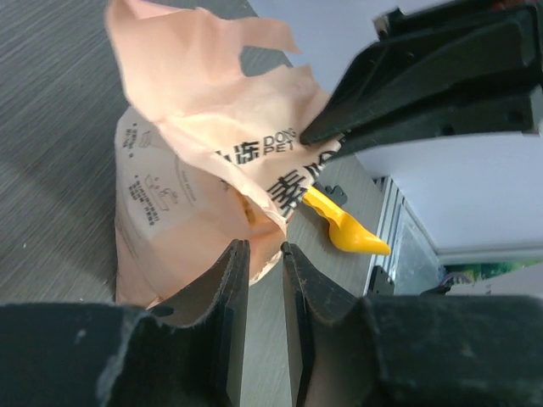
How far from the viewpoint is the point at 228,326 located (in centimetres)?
8.0

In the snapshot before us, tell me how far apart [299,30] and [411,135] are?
0.40 m

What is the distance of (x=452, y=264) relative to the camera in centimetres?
84.4

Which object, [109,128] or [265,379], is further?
[265,379]

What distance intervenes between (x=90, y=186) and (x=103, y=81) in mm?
100

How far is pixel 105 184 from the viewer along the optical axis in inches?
11.43

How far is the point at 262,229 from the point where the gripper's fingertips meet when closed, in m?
0.03

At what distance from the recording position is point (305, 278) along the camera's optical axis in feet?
0.31

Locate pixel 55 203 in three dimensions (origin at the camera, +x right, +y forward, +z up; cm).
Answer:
(-17.1, 26.0, 0.1)

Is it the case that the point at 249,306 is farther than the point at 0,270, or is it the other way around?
the point at 249,306

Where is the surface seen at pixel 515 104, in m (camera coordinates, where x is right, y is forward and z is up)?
(0.122, 0.165, 0.051)

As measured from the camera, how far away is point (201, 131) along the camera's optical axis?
0.18 m

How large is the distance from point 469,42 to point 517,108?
0.04m

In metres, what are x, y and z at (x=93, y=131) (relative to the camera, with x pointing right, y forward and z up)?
(-0.157, 0.290, 0.065)

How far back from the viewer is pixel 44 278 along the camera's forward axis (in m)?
0.25

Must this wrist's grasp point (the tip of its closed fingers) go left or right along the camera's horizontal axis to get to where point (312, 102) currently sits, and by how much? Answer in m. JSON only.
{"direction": "right", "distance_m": 0.031}

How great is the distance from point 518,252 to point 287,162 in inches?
30.38

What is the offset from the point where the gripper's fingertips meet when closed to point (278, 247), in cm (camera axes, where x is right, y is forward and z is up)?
(0.7, 2.5, -0.4)

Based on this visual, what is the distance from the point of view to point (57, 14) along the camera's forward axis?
284 mm

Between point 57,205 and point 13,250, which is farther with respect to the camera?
point 57,205

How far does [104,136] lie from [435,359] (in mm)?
322

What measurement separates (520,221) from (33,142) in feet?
2.74

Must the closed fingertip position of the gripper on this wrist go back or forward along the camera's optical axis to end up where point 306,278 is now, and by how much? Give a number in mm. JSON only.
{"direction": "back", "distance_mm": 54}

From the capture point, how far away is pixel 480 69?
16.2 centimetres

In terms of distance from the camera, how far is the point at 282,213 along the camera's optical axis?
0.601ft

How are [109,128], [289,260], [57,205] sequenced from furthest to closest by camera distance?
[109,128], [57,205], [289,260]

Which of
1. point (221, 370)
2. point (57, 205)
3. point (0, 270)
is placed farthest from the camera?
point (57, 205)
